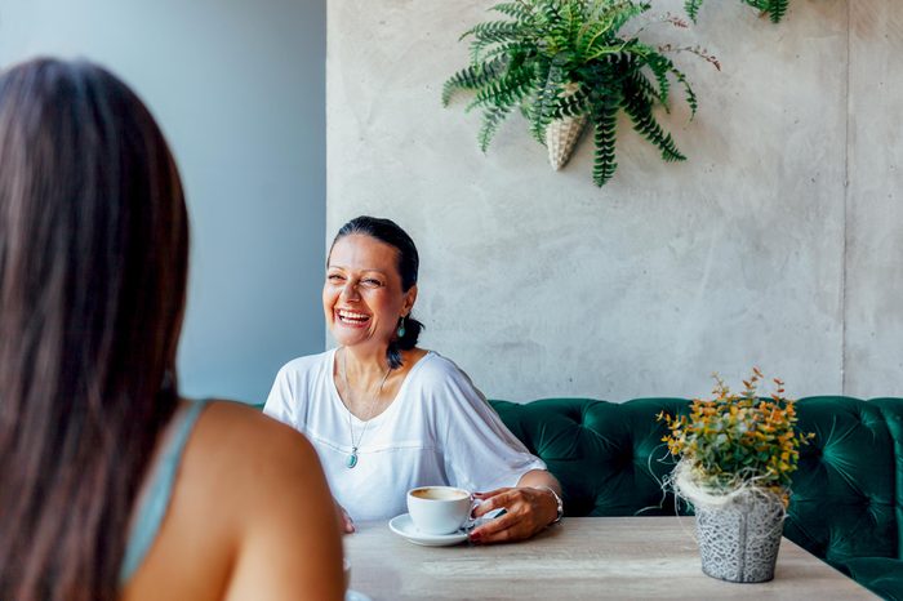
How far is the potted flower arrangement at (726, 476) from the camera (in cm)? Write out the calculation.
Endpoints: (753, 368), (753, 584)
Real span ≈ 33.5 cm
Span in the image = 584 - 368 = 216 px
Focal length ≈ 830 px
Distance = focal length * real span / span in the image = 830 * 33.5 / 216 = 128.7 cm
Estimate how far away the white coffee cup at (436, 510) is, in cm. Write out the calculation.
Endpoints: (407, 507), (472, 507)
Real span ≈ 11.3 cm
Span in the image = 472 - 407 = 65 px
Distance = focal length * real span / span in the image = 830 * 11.3 / 65 = 144.3 cm
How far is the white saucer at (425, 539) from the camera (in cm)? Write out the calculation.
Endpoints: (388, 522), (465, 542)
Real span ≈ 13.7 cm
Span in the image = sqrt((465 - 388)^2 + (542 - 522)^2) = 80 px
Distance = focal length * real span / span in the image = 830 * 13.7 / 80 = 142.1 cm
